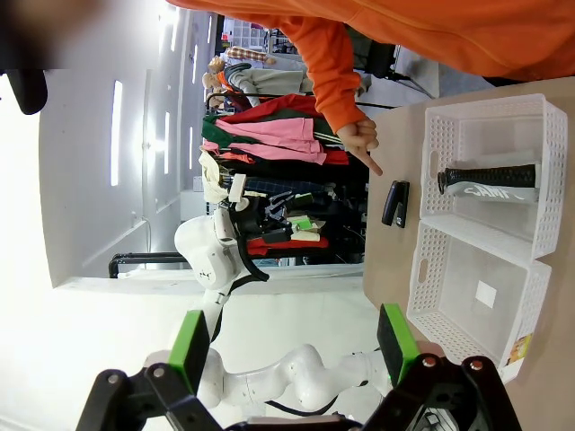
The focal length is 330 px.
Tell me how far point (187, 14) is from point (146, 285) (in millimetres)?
4969

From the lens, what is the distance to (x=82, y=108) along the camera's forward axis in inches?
87.70

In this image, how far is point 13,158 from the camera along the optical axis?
5.133 ft

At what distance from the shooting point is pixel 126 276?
227.1 centimetres

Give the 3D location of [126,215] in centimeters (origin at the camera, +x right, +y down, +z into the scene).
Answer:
(-188.5, -7.6, 341.1)

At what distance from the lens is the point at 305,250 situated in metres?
2.215

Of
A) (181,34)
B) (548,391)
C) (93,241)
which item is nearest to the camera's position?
(548,391)

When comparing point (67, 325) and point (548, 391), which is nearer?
point (548, 391)

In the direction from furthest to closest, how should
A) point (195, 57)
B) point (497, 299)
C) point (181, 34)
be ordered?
1. point (195, 57)
2. point (181, 34)
3. point (497, 299)

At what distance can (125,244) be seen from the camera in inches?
129.93

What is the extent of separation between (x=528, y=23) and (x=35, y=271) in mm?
2540

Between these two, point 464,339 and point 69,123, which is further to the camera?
point 69,123

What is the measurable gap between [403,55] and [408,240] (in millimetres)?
2072

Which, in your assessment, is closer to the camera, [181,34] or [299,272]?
[299,272]

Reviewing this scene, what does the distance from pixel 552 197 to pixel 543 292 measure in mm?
136

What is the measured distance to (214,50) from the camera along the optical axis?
18.233ft

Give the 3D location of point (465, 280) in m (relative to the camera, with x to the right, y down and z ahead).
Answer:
(0.331, 0.112, 0.551)

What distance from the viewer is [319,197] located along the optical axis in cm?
201.8

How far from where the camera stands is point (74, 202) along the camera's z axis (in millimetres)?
2181

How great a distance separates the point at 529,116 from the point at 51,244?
248.9 cm

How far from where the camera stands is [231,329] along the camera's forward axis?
1.979m

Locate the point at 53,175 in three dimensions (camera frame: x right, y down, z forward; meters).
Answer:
(-1.673, -0.325, 1.855)

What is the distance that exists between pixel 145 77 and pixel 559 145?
4.757m
